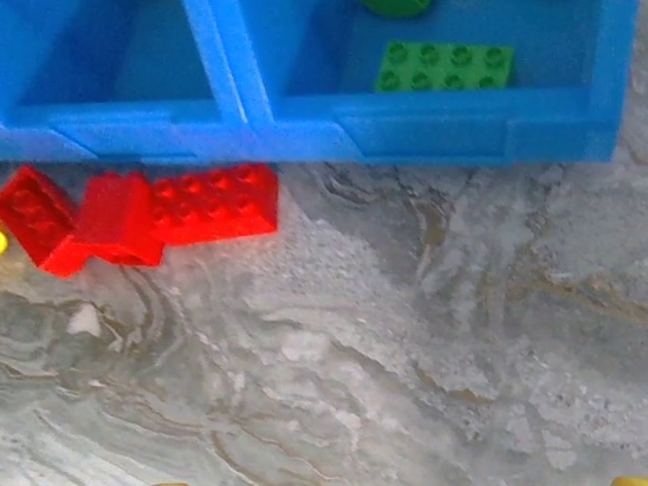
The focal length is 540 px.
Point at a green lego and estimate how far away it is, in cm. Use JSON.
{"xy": [414, 67], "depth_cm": 26.1}
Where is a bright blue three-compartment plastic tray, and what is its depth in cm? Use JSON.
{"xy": [78, 65], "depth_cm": 31.1}
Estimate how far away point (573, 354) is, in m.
0.231
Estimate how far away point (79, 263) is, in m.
0.302
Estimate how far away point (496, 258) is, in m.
0.251
